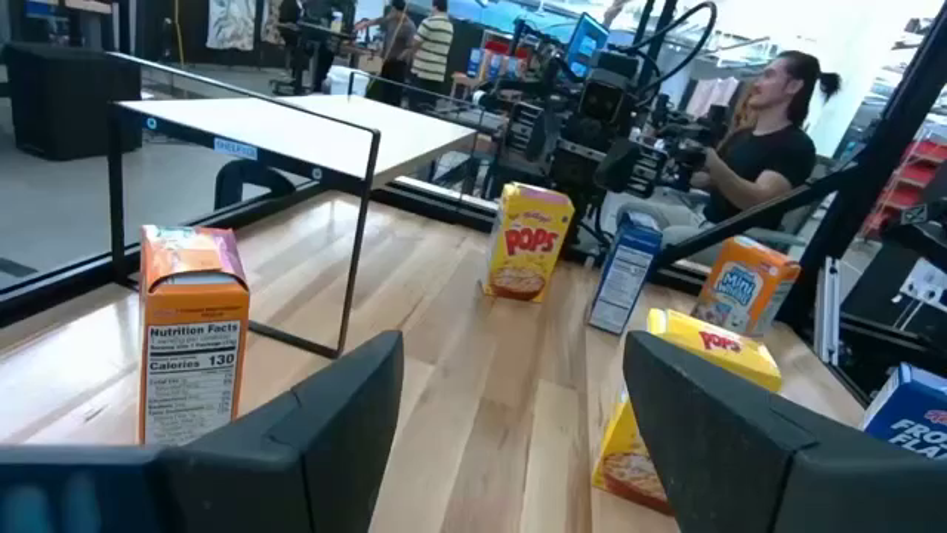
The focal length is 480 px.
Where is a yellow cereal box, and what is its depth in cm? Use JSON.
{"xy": [534, 213], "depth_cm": 51.7}
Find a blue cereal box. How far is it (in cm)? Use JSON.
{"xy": [637, 246], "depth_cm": 49.7}
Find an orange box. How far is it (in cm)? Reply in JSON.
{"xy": [196, 293], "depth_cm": 20.0}
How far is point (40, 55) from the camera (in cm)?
255.4
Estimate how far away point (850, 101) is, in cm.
326.6
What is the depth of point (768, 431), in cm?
6.2
